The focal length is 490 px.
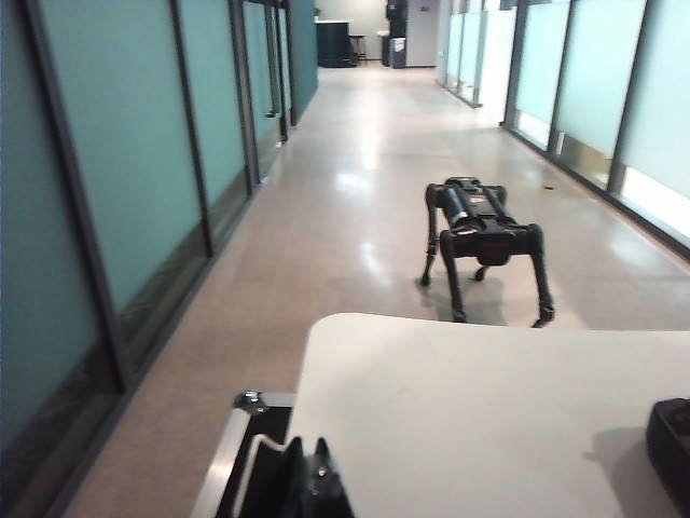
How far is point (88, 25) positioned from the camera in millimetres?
1313

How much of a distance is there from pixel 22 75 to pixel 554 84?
3.933 meters

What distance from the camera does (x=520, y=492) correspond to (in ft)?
1.265

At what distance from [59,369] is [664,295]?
222.2 cm

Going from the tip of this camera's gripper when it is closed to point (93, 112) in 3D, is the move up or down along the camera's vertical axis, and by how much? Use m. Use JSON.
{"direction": "up", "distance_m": 0.441}

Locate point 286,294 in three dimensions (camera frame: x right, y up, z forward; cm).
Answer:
(-29.9, -14.8, 213.9)

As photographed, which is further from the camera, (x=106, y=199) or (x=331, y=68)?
(x=331, y=68)

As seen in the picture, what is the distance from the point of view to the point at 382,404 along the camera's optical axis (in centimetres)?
47.4

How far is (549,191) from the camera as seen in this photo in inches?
133.46

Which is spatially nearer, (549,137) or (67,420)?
(67,420)

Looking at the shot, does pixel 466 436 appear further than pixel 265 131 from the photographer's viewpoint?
No

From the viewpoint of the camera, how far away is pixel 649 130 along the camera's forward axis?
2.756m

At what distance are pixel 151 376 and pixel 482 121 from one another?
4893 mm

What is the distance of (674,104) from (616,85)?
64.3 cm

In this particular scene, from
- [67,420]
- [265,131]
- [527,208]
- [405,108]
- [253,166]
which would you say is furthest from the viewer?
[405,108]

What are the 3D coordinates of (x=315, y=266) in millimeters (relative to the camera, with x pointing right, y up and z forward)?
(-191, -28, 2384)

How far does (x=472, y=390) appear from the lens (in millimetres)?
495

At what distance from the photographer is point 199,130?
7.361 ft

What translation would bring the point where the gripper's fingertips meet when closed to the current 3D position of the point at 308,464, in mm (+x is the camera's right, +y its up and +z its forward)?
(0, -2, 1)

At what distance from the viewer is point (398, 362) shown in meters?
0.535

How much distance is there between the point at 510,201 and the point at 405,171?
0.962m

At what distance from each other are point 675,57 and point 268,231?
7.634 ft

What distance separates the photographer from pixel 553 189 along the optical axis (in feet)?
11.285

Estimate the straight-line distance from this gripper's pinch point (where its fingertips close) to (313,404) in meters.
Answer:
0.391

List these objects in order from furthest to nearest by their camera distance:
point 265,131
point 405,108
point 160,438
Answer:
point 405,108, point 265,131, point 160,438

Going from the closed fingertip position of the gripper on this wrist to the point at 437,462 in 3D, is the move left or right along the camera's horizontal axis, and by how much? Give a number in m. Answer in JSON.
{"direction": "right", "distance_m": 0.079}

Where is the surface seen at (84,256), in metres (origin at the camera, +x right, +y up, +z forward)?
(-0.709, 0.011, 1.293)
